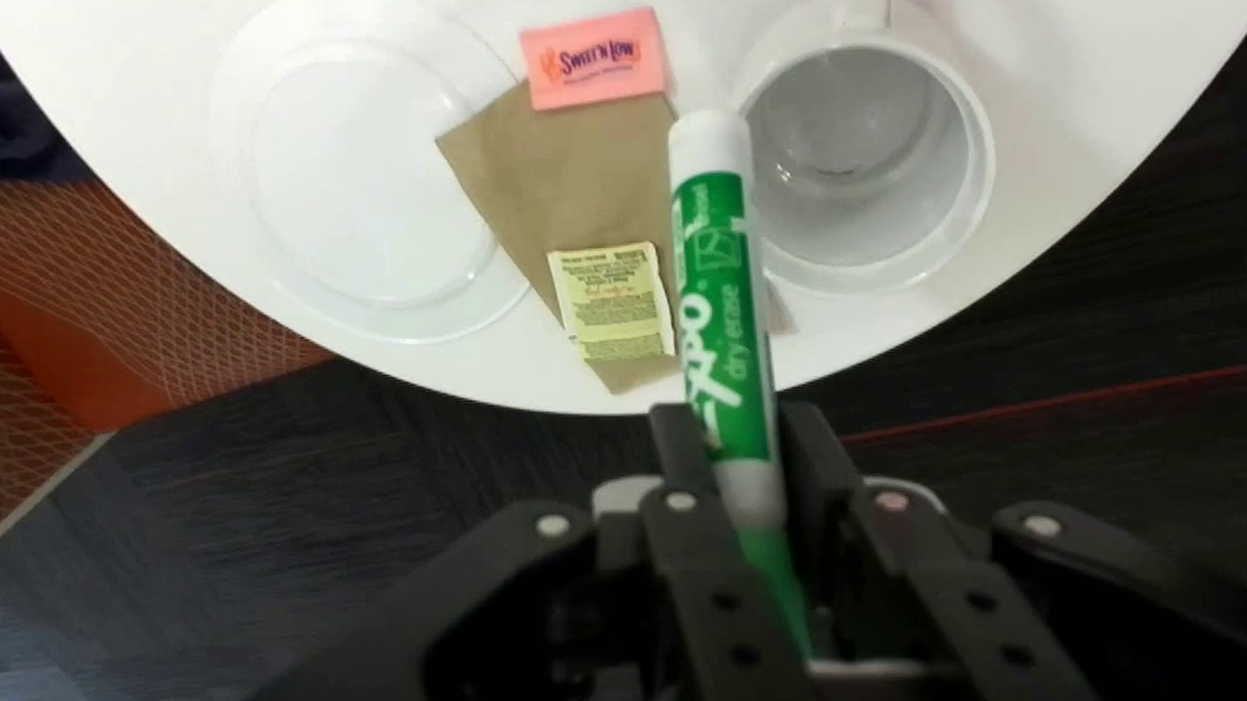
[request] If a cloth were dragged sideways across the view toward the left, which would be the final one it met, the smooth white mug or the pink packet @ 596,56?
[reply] the pink packet
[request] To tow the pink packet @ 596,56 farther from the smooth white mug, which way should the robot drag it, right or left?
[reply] left
